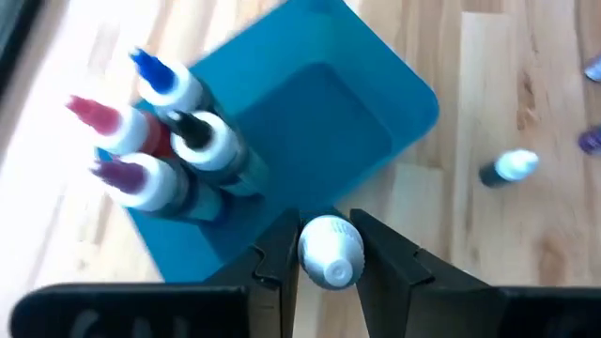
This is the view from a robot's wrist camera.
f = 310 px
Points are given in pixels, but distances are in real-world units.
What is the Euclidean distance between the spot at (x=538, y=262) and the spot at (x=559, y=322)?
Answer: 21.7 centimeters
So how far away from us is the spot at (x=547, y=213) in this picture?
Answer: 21.3 centimeters
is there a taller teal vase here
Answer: no
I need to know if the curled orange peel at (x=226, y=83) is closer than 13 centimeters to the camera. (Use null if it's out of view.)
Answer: null
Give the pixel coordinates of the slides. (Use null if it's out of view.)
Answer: null
Point to a teal box. (Use null if it's out of view.)
Answer: (x=310, y=141)
